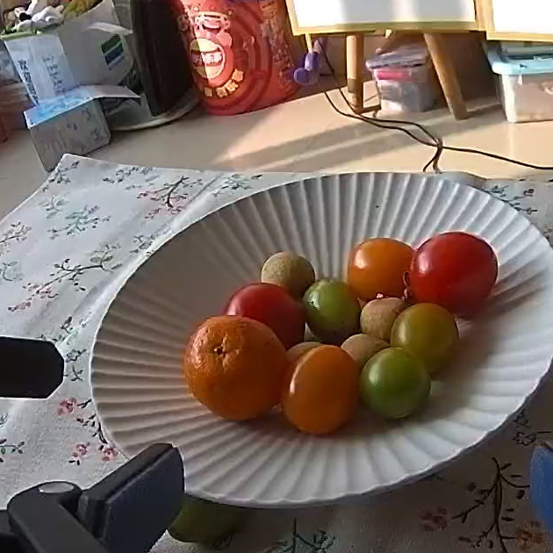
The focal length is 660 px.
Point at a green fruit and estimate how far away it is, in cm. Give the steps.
Position in the image: (393, 378)
Endpoints: (369, 408), (418, 359)
Apparent span = √((418 - 369)² + (408 - 359)²) = 69 px
Real span ≈ 2.5 cm
Distance = focal length × real span / apparent span = 660 × 2.5 / 69 = 23.9 cm
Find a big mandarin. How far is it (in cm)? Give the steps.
Position in the image: (232, 362)
Endpoints: (185, 347), (283, 386)
Apparent span = √((283 - 185)² + (386 - 347)²) = 105 px
Real span ≈ 4.1 cm
Distance = focal length × real span / apparent span = 660 × 4.1 / 105 = 25.8 cm
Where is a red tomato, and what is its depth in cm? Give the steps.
Position in the image: (456, 268)
Endpoints: (413, 258), (494, 283)
Apparent span = √((494 - 413)² + (283 - 258)²) = 85 px
Real span ≈ 3.5 cm
Distance = focal length × real span / apparent span = 660 × 3.5 / 85 = 27.2 cm
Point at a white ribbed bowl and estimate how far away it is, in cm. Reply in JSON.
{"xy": [262, 462], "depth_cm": 22.9}
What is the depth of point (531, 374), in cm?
22.4
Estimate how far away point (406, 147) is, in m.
1.146
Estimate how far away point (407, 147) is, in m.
1.146
